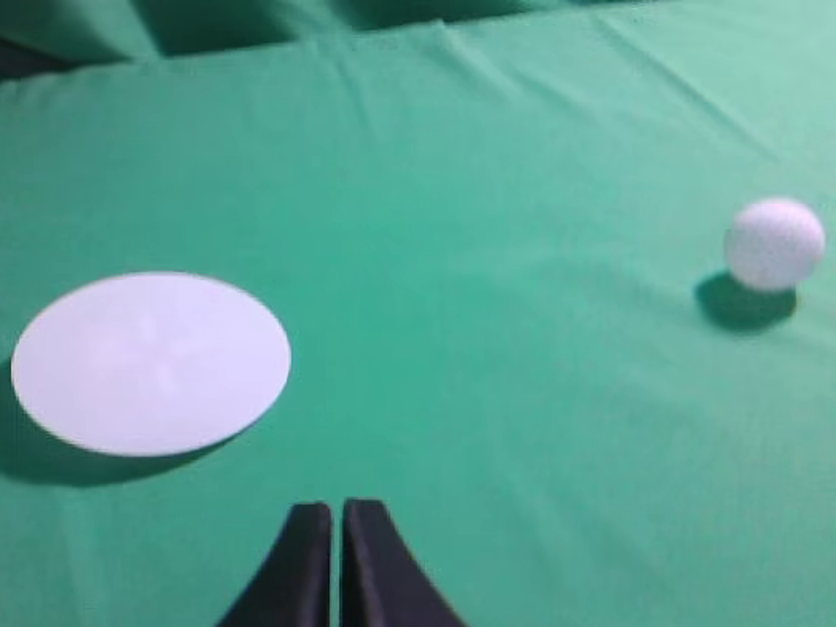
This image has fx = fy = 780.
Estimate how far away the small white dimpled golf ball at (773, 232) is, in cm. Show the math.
Actual size ≈ 4.0 cm
Edge pixels: (770, 200), (779, 290)
Size in pixels = sqrt((779 - 770)^2 + (290 - 200)^2) = 90 px
Depth = focal length * actual size / size in pixels = 780 * 4.0 / 90 = 34.7 cm
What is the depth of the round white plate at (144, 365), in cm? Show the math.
Actual size ≈ 11.9 cm
Edge pixels: (11, 364), (289, 364)
Size in pixels = 289 - 11 = 278 px
Depth = focal length * actual size / size in pixels = 780 * 11.9 / 278 = 33.4 cm
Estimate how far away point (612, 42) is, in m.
0.619
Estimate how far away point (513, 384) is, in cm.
32.8
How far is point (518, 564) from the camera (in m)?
0.263
